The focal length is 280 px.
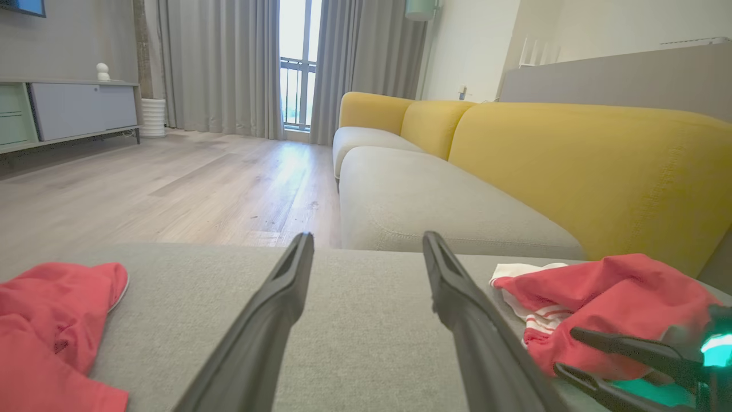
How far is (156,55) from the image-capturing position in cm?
287.0

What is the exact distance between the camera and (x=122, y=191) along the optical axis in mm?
1385

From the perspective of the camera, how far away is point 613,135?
0.68m

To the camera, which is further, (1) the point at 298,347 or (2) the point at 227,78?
(2) the point at 227,78

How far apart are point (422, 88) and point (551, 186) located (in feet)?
8.91

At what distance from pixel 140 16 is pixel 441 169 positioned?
9.768ft

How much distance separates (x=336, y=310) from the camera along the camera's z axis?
275 millimetres

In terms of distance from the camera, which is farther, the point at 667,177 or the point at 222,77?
the point at 222,77

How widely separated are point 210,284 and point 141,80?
316.7cm

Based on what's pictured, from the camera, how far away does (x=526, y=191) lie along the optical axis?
95.3 centimetres

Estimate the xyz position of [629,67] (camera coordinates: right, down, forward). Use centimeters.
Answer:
(92.9, -53.3, 93.5)

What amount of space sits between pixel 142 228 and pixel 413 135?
1879mm

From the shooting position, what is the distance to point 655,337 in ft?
0.71

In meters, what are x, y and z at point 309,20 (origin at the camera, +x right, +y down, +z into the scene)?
(-0.654, -2.264, 3.143)

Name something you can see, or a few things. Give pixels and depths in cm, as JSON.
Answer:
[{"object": "yellow-backed sofa", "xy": [571, 166], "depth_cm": 78.7}, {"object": "garment", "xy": [612, 297], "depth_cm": 25.2}]

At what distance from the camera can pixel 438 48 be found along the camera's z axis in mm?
2771

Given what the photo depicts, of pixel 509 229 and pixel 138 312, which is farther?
pixel 509 229

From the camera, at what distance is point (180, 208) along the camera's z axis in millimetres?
1309
